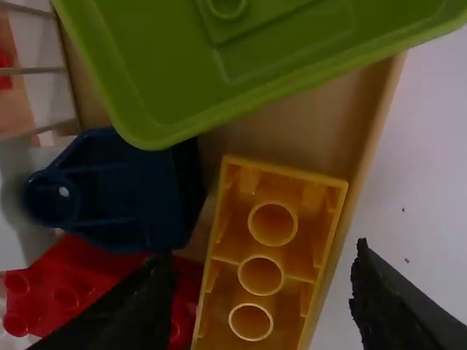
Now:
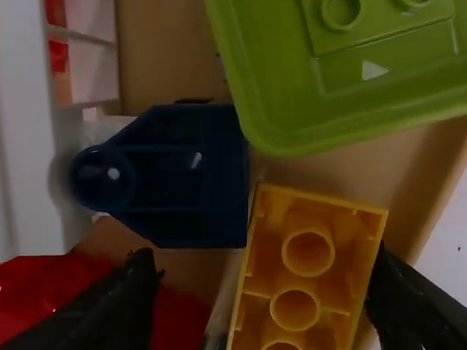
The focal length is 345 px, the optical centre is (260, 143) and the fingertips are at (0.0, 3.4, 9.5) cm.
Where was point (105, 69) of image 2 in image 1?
[59, 92]
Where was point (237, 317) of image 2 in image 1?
[208, 280]
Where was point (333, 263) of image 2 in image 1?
[297, 233]
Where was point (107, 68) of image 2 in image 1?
[61, 90]
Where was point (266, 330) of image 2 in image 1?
[237, 294]
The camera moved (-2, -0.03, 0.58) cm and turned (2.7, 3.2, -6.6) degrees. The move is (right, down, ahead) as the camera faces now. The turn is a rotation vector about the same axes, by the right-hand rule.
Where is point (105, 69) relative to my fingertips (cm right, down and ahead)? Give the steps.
Same point in image 1: (59, 92)
Lens distortion: small
Without the rotation = (59, 92) rotated by (-2.7, -3.2, 6.6) degrees = (41, 83)
Parallax in x = 41 − 105 = -64 px
Pixels from centre = 41 − 260 = -219 px
Depth = (focal length × move right − pixels from centre × move ahead) / parallax = (345 × (-2) − (-219) × 0.58) / (-64) = (-690 − (-127.02)) / (-64) = -562.98 / (-64) = 8.8 cm
Right of the camera = (x − centre x) × depth / focal length = (105 − 260) × 8.8 / 345 = -4.0 cm
Down from the camera = (y − centre y) × depth / focal length = (69 − 143) × 8.8 / 345 = -1.9 cm
From the fingertips = (right, down, depth) − fingertips = (-4.0, -1.9, 8.8) − (0.0, 3.4, 9.5) = (-4.0, -5.3, -0.7) cm
Would closing now pinch that exact spot? no
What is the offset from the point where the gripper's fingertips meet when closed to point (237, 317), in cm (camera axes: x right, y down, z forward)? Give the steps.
Same point in image 1: (208, 280)
Lens distortion: small
Without the rotation = (208, 280) rotated by (-2.7, -3.2, 6.6) degrees = (170, 293)
Parallax in x = 170 − 237 = -67 px
Pixels from centre = 170 − 260 = -90 px
Depth = (focal length × move right − pixels from centre × move ahead) / parallax = (345 × (-2) − (-90) × 0.58) / (-67) = (-690 − (-52.2)) / (-67) = -637.8 / (-67) = 9.5 cm
Right of the camera = (x − centre x) × depth / focal length = (237 − 260) × 9.5 / 345 = -0.6 cm
Down from the camera = (y − centre y) × depth / focal length = (317 − 143) × 9.5 / 345 = 4.8 cm
From the fingertips = (right, down, depth) − fingertips = (-0.6, 4.8, 9.5) − (0.0, 3.4, 9.5) = (-0.6, 1.4, 0.0) cm
Would closing now pinch that exact spot? maybe
